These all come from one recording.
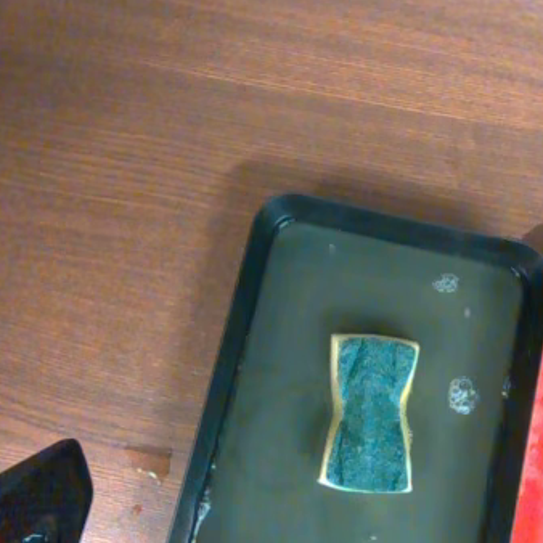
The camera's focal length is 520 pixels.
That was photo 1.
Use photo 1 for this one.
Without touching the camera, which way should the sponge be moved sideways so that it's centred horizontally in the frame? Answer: Left.
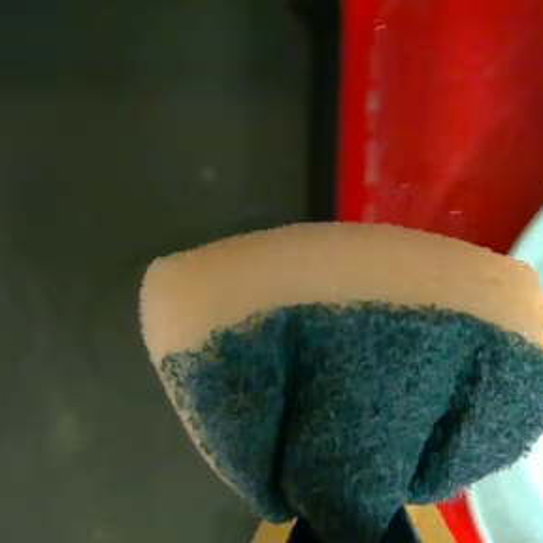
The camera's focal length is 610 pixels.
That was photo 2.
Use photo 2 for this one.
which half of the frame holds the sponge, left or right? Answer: Right.
